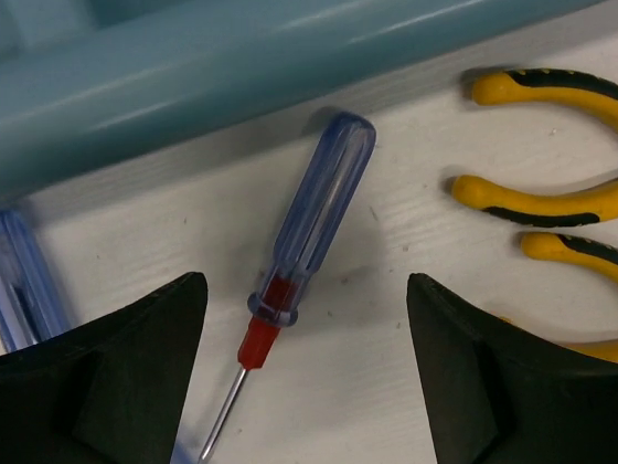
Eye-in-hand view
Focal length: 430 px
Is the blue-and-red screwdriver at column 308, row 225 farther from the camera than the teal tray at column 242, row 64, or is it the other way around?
The more distant is the blue-and-red screwdriver.
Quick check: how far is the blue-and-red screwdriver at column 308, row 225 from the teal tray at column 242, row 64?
Around 92 millimetres, point to point.
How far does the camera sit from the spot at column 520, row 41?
155 millimetres, roughly.
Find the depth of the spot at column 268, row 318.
The spot at column 268, row 318 sits about 163 millimetres away.
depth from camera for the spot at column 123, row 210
Roughly 165 millimetres from the viewpoint.
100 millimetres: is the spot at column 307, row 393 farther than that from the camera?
Yep
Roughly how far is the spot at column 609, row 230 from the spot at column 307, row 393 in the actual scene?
The distance is about 144 millimetres.
